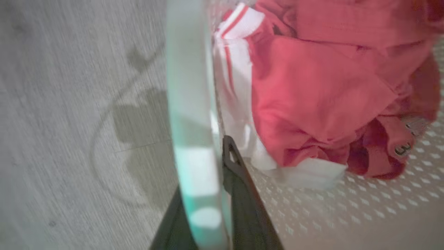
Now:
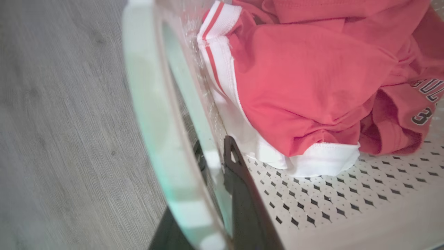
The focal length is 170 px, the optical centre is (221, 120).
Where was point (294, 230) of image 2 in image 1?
out of view
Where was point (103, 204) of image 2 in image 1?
out of view
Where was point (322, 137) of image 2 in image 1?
moved
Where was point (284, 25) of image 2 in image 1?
moved
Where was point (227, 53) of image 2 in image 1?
moved
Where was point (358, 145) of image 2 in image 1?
moved
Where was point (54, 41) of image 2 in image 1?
out of view
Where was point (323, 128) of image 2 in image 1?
moved
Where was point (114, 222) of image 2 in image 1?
out of view
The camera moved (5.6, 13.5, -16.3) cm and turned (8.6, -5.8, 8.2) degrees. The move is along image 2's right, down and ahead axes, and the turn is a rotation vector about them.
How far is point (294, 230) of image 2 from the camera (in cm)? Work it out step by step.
Same point in image 1: out of view, so can't triangulate
Depth by eye ~ 13.5 cm
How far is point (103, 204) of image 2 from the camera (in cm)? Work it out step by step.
Same point in image 1: out of view, so can't triangulate
Depth by eye ~ 39.1 cm
